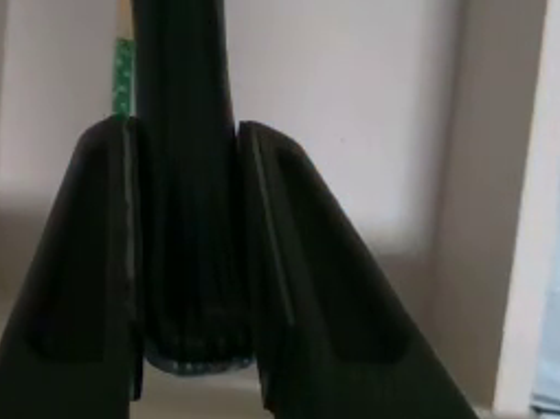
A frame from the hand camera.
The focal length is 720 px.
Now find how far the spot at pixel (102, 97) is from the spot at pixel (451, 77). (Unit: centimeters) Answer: 24.6 centimeters
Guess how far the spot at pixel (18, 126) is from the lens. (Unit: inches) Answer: 19.8 inches
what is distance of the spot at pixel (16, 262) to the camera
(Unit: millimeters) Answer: 519 millimeters
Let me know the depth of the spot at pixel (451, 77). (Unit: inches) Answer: 20.5 inches
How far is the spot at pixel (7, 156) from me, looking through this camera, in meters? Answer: 0.507 meters
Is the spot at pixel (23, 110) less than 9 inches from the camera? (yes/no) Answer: no
